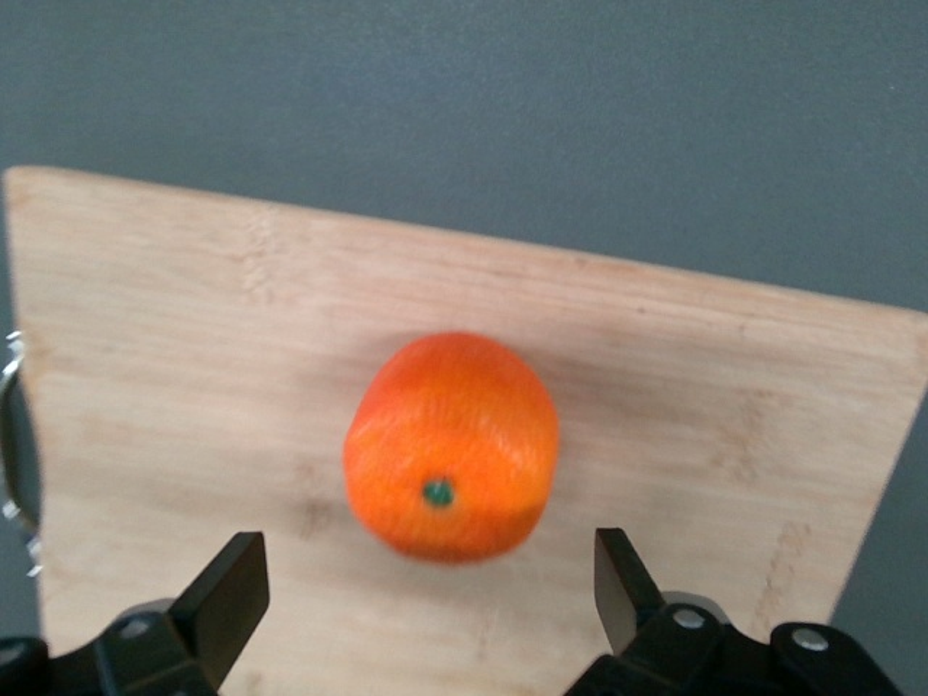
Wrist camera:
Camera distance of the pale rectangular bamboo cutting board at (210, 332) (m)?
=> The pale rectangular bamboo cutting board at (210, 332) sits about 0.206 meters away.
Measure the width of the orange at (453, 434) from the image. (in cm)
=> I'd put it at 6.2 centimeters.
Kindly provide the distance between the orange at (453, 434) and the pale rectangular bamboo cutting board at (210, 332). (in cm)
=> Somewhere around 10.8 centimeters.
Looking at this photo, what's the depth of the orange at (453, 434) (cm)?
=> It's about 15.4 centimeters away.
